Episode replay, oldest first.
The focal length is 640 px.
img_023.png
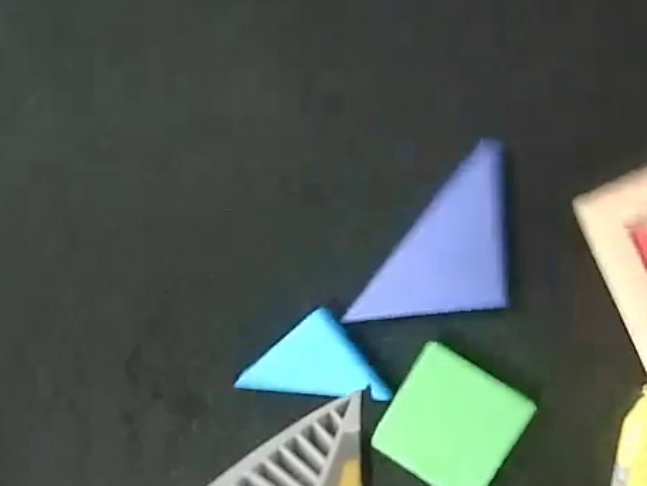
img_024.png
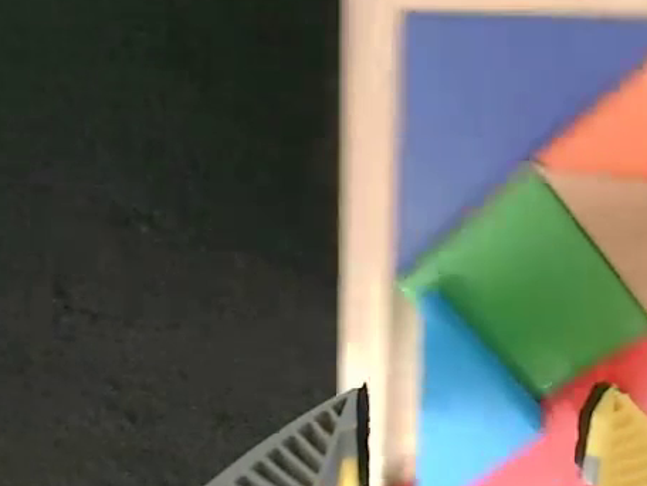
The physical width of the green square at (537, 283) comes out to 4.0 cm.
